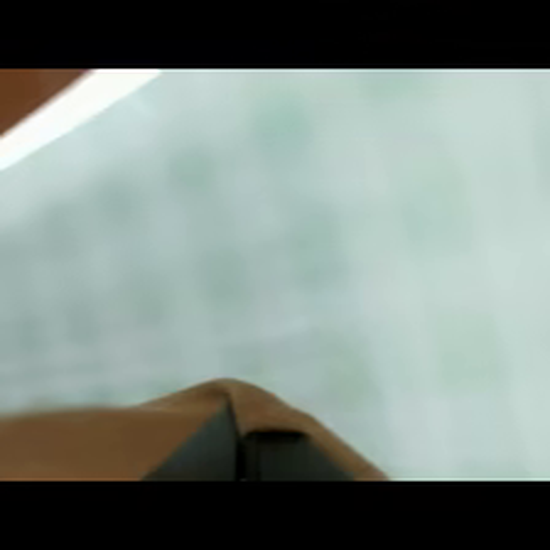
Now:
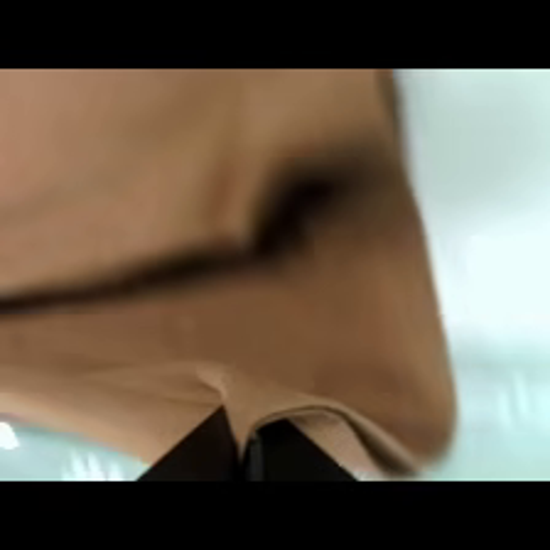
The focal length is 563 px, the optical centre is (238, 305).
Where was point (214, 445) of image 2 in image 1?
on the gripper
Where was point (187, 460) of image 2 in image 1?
on the gripper
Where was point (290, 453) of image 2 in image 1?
on the gripper
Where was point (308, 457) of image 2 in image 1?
on the gripper
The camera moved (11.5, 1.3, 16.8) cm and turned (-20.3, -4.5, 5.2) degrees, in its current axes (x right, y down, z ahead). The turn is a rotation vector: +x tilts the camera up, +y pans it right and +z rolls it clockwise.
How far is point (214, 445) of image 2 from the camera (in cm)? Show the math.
In image 1: it moves with the camera, so can't triangulate
Estimated depth ≈ 15.1 cm
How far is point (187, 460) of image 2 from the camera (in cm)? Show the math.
In image 1: it moves with the camera, so can't triangulate
Estimated depth ≈ 14.2 cm
